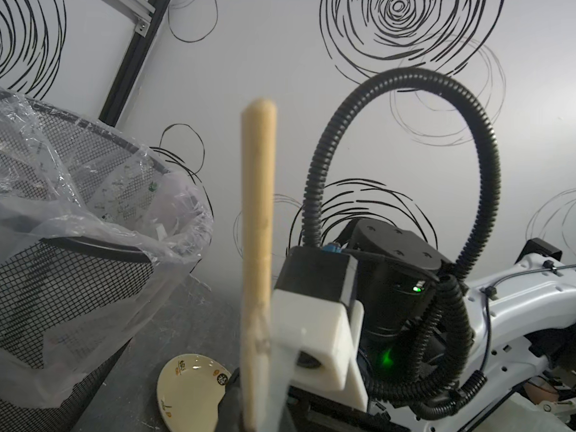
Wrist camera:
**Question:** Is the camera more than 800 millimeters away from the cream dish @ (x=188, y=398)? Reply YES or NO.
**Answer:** NO

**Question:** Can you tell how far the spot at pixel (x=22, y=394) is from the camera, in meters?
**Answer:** 0.200 meters

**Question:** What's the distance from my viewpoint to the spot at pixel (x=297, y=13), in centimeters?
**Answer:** 66.6 centimeters

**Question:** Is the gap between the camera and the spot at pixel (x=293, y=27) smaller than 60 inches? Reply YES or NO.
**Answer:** YES

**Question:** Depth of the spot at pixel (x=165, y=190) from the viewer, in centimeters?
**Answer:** 33.8 centimeters

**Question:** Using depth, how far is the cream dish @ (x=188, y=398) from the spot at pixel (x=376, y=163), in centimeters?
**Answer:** 53.7 centimeters

